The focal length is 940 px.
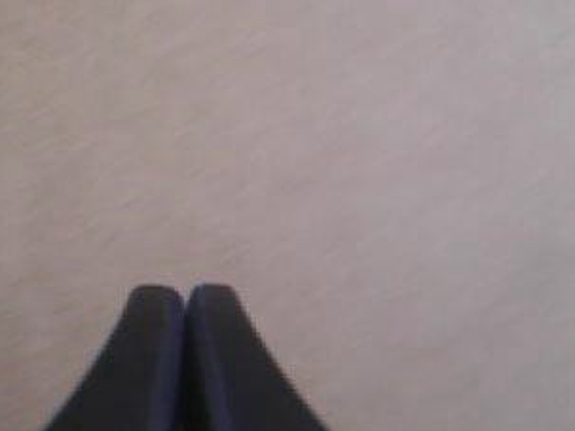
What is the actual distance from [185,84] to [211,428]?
162 millimetres

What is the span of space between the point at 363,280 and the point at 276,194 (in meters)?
0.029

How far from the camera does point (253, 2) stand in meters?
0.248

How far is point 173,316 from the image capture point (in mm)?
109

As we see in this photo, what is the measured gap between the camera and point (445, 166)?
0.239m

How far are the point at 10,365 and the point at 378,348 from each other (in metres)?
0.085

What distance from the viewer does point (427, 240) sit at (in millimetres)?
233

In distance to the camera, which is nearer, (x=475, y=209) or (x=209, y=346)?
(x=209, y=346)

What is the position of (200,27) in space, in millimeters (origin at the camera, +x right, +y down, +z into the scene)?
(-23, -50, 245)

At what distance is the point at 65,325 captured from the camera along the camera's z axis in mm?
222

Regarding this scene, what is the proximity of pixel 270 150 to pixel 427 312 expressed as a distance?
53 millimetres

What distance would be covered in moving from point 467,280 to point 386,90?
5.1 cm

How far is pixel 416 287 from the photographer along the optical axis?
0.228 m

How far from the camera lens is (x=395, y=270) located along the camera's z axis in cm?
23.0

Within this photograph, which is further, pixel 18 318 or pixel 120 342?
pixel 18 318

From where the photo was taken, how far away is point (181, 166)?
23.4 cm

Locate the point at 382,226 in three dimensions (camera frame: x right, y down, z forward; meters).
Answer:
(0.023, 0.002, 0.233)

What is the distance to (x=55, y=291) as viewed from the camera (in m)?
0.223

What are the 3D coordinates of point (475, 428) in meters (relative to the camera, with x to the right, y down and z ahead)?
(0.041, 0.047, 0.224)

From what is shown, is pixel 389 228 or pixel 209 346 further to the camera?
pixel 389 228

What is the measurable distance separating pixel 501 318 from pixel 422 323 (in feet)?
0.059
